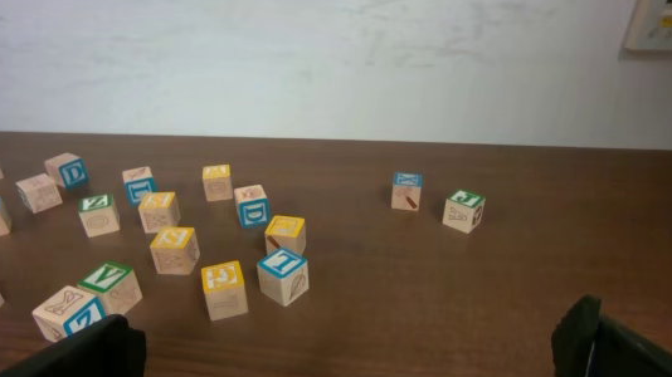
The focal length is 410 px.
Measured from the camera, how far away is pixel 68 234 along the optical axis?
1.378 ft

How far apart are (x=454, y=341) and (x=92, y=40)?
0.62 meters

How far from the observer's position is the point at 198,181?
0.52m

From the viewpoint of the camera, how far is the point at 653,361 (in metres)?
0.07

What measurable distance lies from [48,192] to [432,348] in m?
0.45

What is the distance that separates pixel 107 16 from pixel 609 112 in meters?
0.74

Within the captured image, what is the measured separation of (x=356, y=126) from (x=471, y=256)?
0.31 m

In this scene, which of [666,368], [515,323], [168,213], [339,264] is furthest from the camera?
[168,213]

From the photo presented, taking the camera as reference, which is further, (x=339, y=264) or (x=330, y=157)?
(x=330, y=157)

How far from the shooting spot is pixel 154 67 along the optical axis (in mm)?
604

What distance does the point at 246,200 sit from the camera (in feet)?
1.39

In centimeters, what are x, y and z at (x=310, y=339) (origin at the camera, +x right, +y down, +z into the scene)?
(-1.9, 11.4, 30.4)

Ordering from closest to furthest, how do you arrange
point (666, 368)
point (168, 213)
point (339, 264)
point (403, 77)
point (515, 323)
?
point (666, 368) → point (515, 323) → point (339, 264) → point (168, 213) → point (403, 77)

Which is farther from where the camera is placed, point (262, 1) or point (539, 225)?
point (262, 1)

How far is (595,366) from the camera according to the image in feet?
0.26

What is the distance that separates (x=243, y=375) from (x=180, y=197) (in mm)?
268

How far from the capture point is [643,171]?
1.831ft

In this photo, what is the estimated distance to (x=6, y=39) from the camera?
23.45 inches

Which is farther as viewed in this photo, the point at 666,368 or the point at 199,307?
the point at 199,307

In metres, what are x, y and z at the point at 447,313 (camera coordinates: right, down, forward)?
(0.090, 0.101, 0.329)

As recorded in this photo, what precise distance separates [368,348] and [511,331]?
11.3 centimetres

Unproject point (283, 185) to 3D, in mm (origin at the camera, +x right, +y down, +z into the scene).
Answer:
(-66, -4, 515)

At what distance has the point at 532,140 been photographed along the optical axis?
62.9 centimetres
